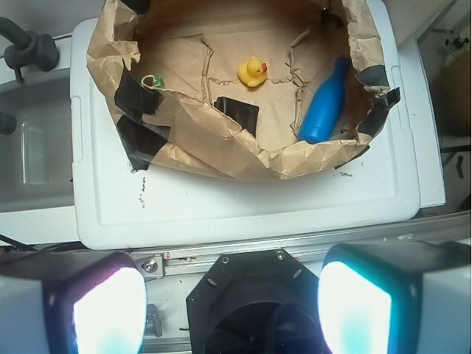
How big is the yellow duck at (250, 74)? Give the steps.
True size ≈ 3.1 cm
Edge pixels: (243, 82), (263, 62)
Size in pixels = √((263 - 243)² + (82 - 62)²) = 28 px
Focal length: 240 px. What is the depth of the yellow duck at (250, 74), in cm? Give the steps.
Depth = focal length · true size / size in pixels = 240 · 3.1 / 28 = 26.6 cm
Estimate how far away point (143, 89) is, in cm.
16.6
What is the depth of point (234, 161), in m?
0.19
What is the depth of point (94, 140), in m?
0.29
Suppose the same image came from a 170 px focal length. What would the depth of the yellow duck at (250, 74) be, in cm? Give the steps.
Depth = focal length · true size / size in pixels = 170 · 3.1 / 28 = 18.8 cm
